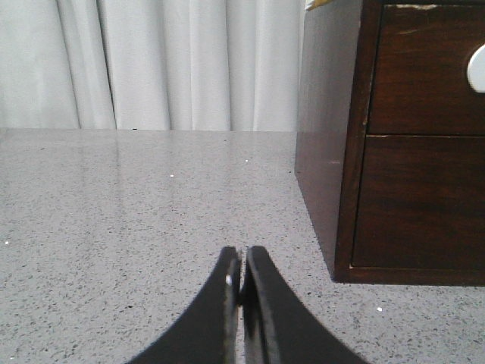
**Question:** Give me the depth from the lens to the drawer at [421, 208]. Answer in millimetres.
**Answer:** 264 millimeters

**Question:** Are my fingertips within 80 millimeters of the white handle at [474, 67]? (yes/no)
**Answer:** No

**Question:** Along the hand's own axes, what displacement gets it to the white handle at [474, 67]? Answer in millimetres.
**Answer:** Right: 145 millimeters, up: 47 millimeters, forward: 140 millimeters

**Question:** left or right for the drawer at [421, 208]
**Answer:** Right

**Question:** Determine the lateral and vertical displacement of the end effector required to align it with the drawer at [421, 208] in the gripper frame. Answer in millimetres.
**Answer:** Right: 128 millimeters, down: 48 millimeters

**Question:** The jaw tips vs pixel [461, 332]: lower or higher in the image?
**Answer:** Higher

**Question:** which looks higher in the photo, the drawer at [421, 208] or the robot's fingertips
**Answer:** The drawer at [421, 208]

